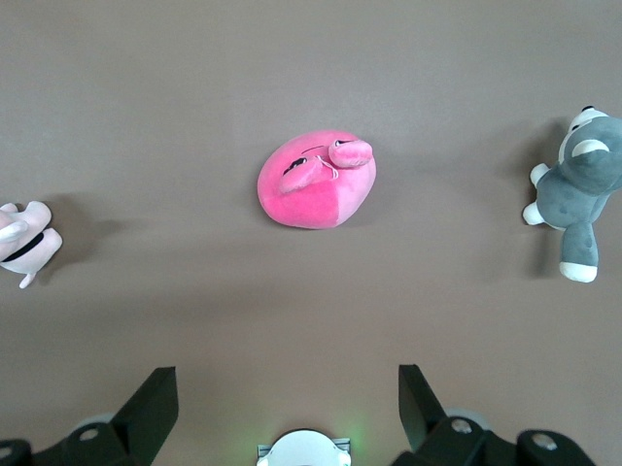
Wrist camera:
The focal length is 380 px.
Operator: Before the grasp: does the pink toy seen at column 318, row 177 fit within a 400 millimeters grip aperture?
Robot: yep
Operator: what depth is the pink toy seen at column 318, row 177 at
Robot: The pink toy seen at column 318, row 177 sits about 20.4 inches away.
